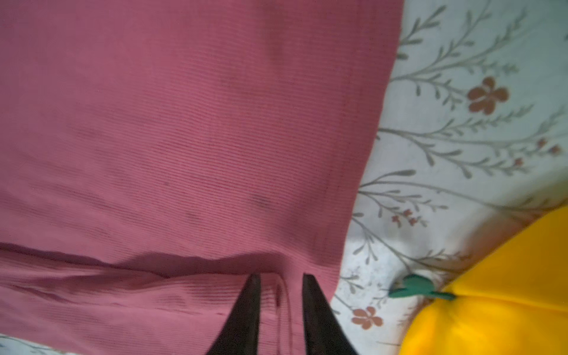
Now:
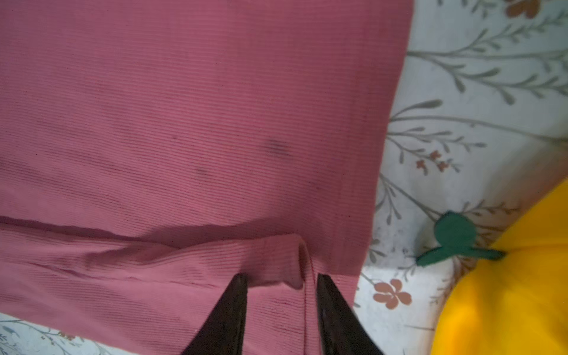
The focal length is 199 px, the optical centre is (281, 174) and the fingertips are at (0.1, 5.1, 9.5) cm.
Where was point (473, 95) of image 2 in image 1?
[440, 168]
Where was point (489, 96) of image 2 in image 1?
[452, 170]
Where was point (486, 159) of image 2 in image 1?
[447, 218]
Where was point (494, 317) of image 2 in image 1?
[444, 345]
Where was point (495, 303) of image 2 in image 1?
[446, 334]
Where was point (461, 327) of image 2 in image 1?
[420, 347]
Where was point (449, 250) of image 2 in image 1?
[413, 291]
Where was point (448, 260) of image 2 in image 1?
[412, 296]
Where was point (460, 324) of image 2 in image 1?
[419, 345]
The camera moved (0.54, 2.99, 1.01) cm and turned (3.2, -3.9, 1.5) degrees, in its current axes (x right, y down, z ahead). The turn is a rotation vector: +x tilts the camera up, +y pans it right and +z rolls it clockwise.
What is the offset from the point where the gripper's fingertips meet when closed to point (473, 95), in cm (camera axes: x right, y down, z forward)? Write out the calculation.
Match in image 1: (440, 168)
Lens distortion: small
With the camera's turn undone = (440, 168) rotated by (-3.2, 3.9, -1.5) degrees = (463, 175)
Shift in y = 175 - 95 = 80 px
Pixels from centre = 175 - 174 = 1 px
Depth = (focal length * move down - pixels from centre * move ahead) / shift = (199 * 2.99 - 1 * 1.01) / 80 = (595.01 - 1.01) / 80 = 594 / 80 = 7.4 cm
Right of the camera ~ 7.2 cm
Down from the camera ~ -2.8 cm
From the fingertips = (right, down, depth) - fingertips = (7.2, -2.8, 7.4) - (0.1, 5.1, 9.5) = (7.1, -7.9, -2.1) cm
Between the fingers? no
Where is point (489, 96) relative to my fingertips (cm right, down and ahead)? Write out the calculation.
Match in image 1: (452, 170)
Lens distortion: small
With the camera's turn undone = (452, 170) rotated by (-3.2, 3.9, -1.5) degrees = (477, 176)
Shift in y = 176 - 96 = 80 px
Pixels from centre = 176 - 174 = 2 px
Depth = (focal length * move down - pixels from centre * move ahead) / shift = (199 * 2.99 - 2 * 1.01) / 80 = (595.01 - 2.02) / 80 = 592.99 / 80 = 7.4 cm
Right of the camera ~ 7.8 cm
Down from the camera ~ -2.7 cm
From the fingertips = (right, down, depth) - fingertips = (7.8, -2.7, 7.4) - (0.1, 5.1, 9.5) = (7.7, -7.8, -2.1) cm
Between the fingers? no
